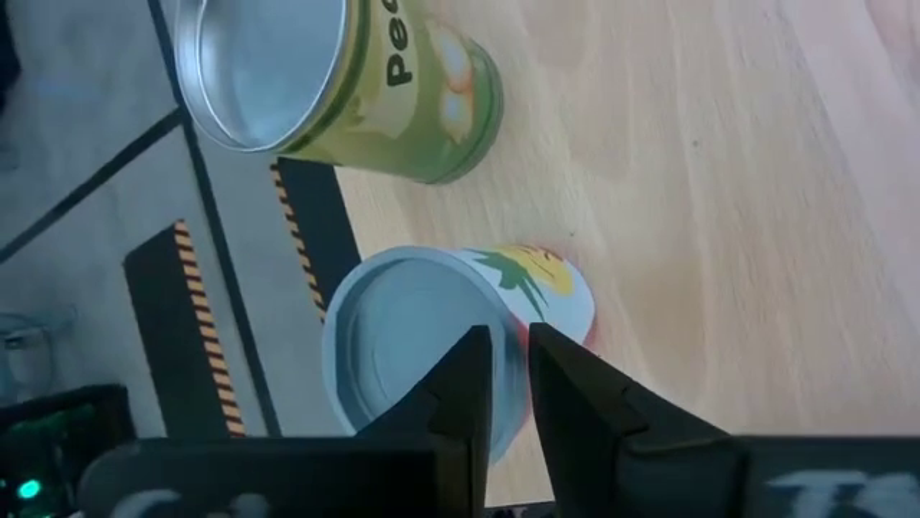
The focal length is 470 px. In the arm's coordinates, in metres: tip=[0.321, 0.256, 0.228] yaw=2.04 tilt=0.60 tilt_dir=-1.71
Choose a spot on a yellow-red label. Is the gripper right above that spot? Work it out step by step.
Yellow-red label: pixel (565, 295)
Where the gripper would land: (564, 322)
Error right in the picture: about -0.003 m
Error up in the picture: about 0.008 m
Picture right, in the arm's axes = (cos(yaw), sin(yaw)) = (cos(2.04), sin(2.04)) = (-0.452, 0.892)
Picture up, in the arm's axes = (-sin(yaw), cos(yaw)) = (-0.892, -0.452)
Move = error right * picture right + error up * picture up = -0.003 * (-0.452, 0.892) + 0.008 * (-0.892, -0.452) = (-0.006, -0.006) m
New position = tip + move = (0.321, 0.256) + (-0.006, -0.006) = (0.315, 0.250) m
Length of the move = sqrt((-0.006)^2 + (-0.006)^2) = 0.008 m
Lined up (within 0.02 m)? 0.008 < 0.02, so yes
